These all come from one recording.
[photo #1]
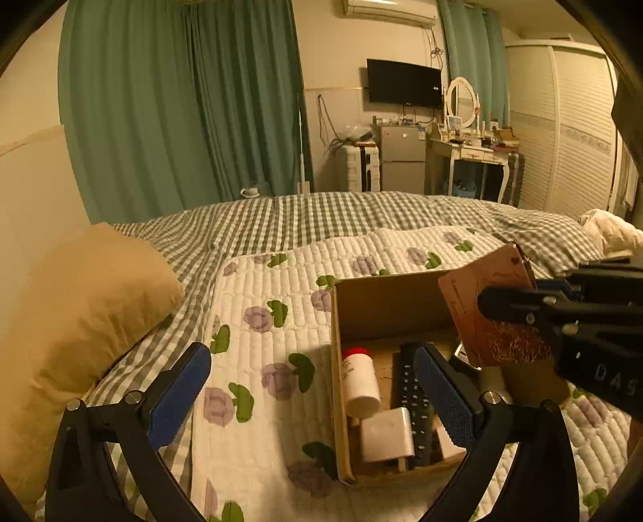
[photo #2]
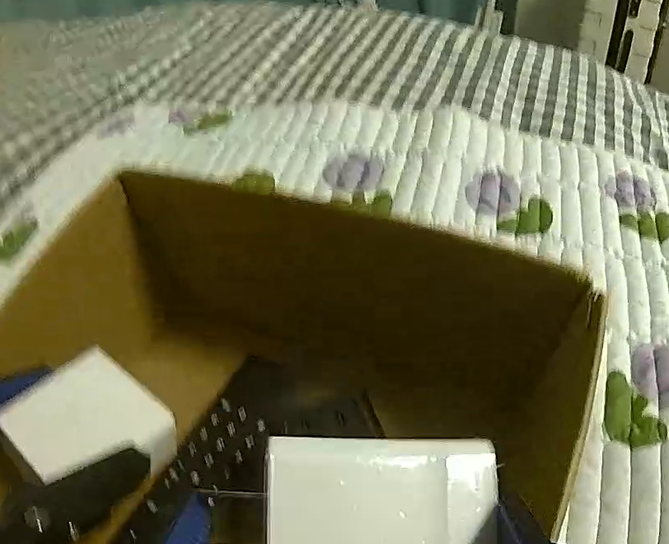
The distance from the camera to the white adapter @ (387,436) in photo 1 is eighteen centimetres.
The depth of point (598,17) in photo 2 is one hundred thirty-nine centimetres.
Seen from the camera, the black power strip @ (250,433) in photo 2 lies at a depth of twenty-three centimetres.
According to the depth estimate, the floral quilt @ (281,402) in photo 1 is twenty-four centimetres from the camera.
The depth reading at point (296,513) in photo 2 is nine centimetres.
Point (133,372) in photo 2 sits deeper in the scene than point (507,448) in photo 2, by six centimetres.
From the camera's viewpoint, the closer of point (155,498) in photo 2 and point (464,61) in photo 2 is point (155,498) in photo 2.
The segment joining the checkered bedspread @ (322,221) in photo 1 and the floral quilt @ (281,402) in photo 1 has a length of thirty-eight centimetres.
